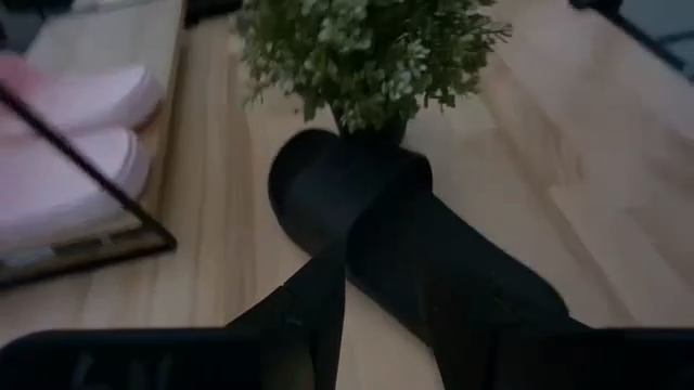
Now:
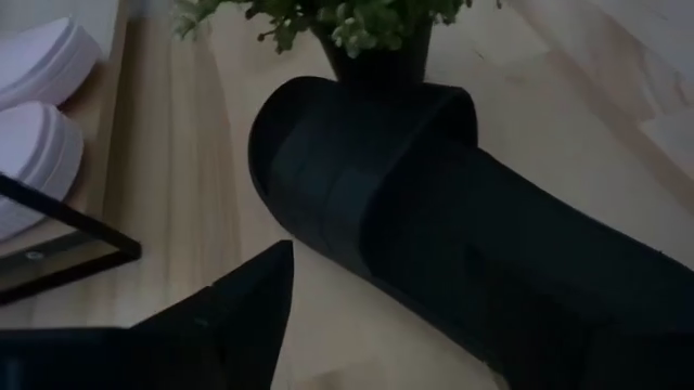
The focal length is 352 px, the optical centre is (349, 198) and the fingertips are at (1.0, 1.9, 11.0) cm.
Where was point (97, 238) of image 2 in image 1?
[152, 231]
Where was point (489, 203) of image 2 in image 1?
[435, 234]
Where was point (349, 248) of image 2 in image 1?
[338, 254]
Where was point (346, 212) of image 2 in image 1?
[338, 229]
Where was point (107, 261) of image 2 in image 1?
[151, 251]
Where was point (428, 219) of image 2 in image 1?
[394, 241]
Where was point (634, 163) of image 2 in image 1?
[541, 216]
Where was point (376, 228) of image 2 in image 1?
[358, 242]
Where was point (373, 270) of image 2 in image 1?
[354, 271]
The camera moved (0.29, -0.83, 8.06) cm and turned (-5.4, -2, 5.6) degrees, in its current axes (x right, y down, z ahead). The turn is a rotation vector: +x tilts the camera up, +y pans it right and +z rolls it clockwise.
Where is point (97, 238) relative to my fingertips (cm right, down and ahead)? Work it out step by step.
Match in image 1: (152, 231)
Lens distortion: small
With the camera's turn undone = (152, 231) rotated by (5.4, 2, -5.6) degrees = (172, 215)
Parallax in x = 172 - 97 = 75 px
Pixels from centre = 172 - 349 = -177 px
Depth = (focal length × move right - pixels from centre × move ahead) / parallax = (352 × 0.29 - (-177) × 8.06) / 75 = (102.08 - (-1426.62)) / 75 = 1528.7 / 75 = 20.4 cm
Right of the camera ≈ -14.8 cm
Down from the camera ≈ 2.4 cm
From the fingertips = (right, down, depth) - fingertips = (-14.8, 2.4, 20.4) - (1.0, 1.9, 11.0) = (-15.8, 0.5, 9.4) cm
Is that point where the fingertips would close? no
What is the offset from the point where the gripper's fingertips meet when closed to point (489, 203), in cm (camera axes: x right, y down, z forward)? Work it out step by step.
Match in image 1: (435, 234)
Lens distortion: small
With the camera's turn undone = (435, 234) rotated by (5.4, 2, -5.6) degrees = (449, 192)
Parallax in x = 449 - 489 = -40 px
Pixels from centre = 449 - 349 = 100 px
Depth = (focal length × move right - pixels from centre × move ahead) / parallax = (352 × 0.29 - 100 × 8.06) / (-40) = (102.08 - 806) / (-40) = -703.92 / (-40) = 17.6 cm
Right of the camera = (x - centre x) × depth / focal length = (489 - 349) × 17.6 / 352 = 7.0 cm
Down from the camera = (y - centre y) × depth / focal length = (203 - 198) × 17.6 / 352 = 0.2 cm
From the fingertips = (right, down, depth) - fingertips = (7.0, 0.2, 17.6) - (1.0, 1.9, 11.0) = (6.0, -1.7, 6.6) cm
Is that point where the fingertips would close? no
